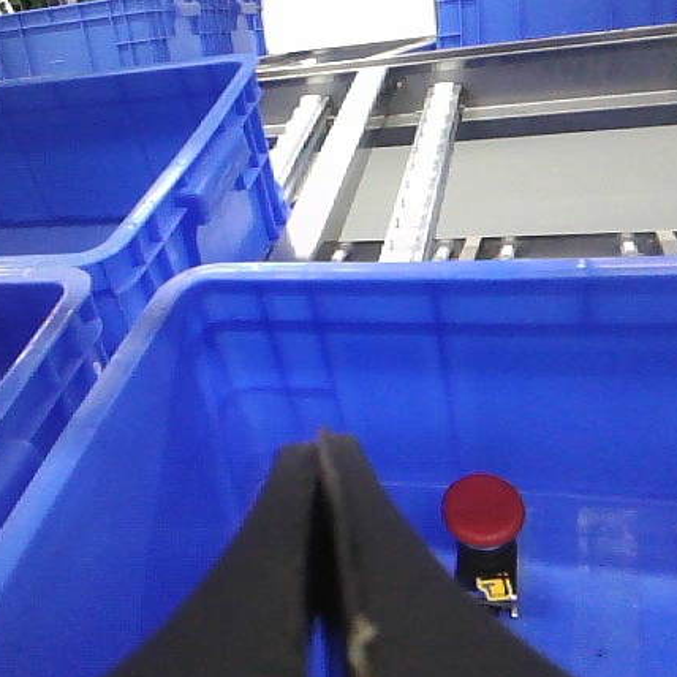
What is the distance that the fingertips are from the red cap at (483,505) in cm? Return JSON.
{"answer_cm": 26.2}
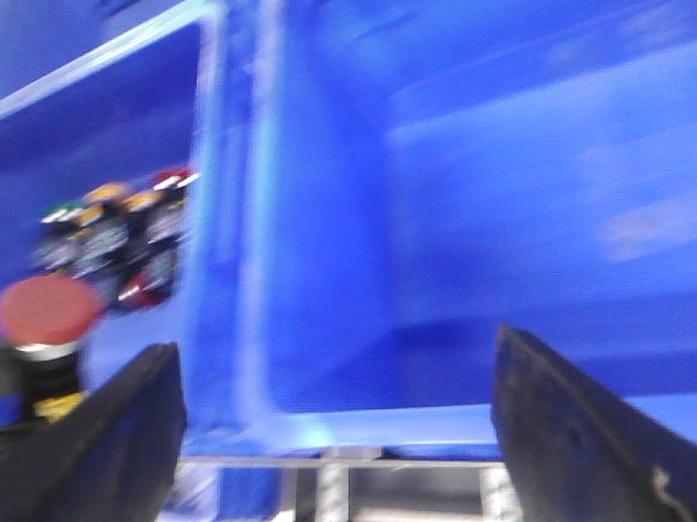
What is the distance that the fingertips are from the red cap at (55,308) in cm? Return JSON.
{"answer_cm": 16.8}
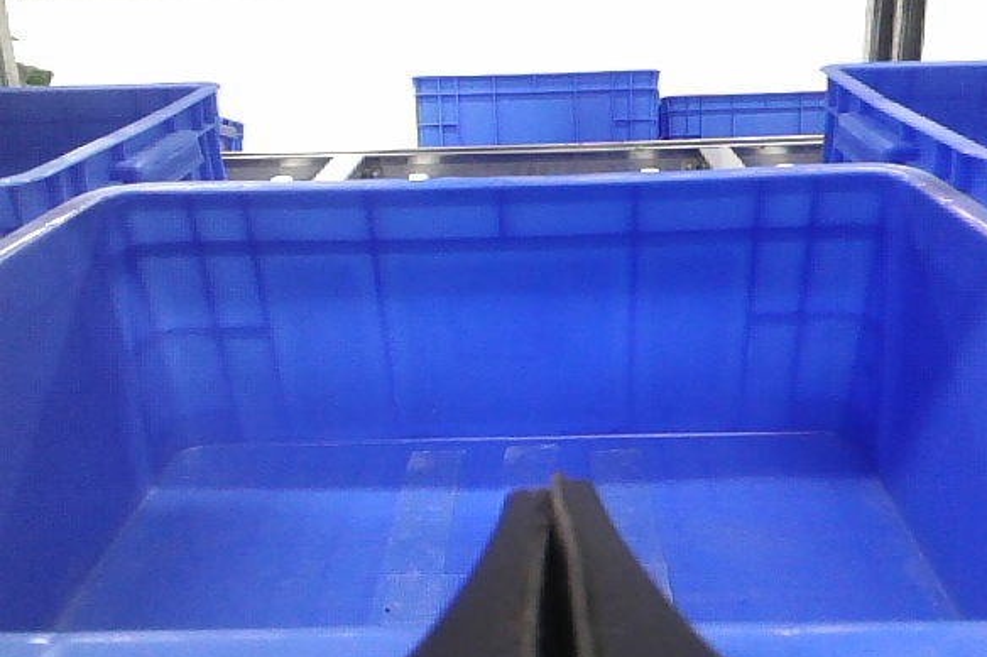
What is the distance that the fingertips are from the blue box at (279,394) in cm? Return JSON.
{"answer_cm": 38.3}
